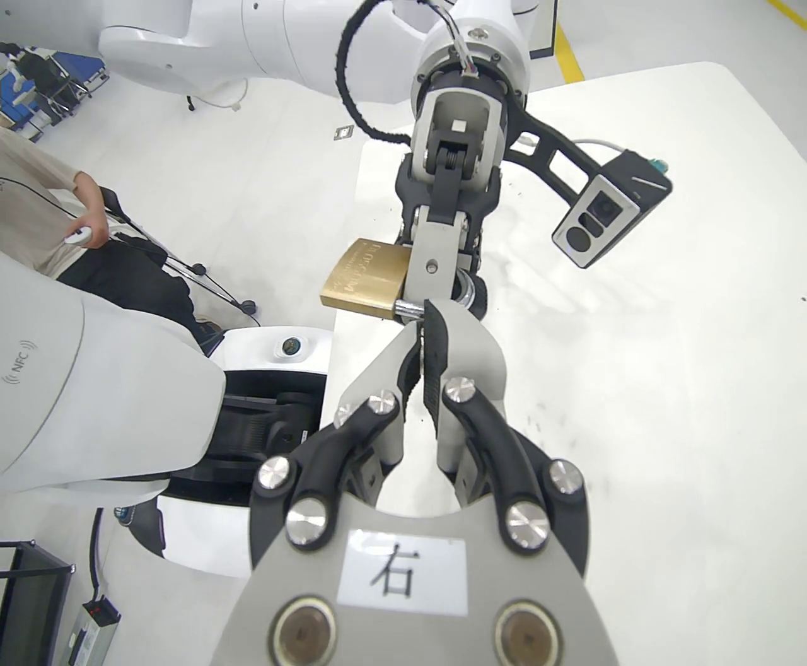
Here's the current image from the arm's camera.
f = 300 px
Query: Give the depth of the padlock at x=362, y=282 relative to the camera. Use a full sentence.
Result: The camera sees the padlock at x=362, y=282 at a depth of 5.6 inches.
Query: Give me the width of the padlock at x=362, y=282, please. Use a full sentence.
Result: The padlock at x=362, y=282 is roughly 1.4 inches across.
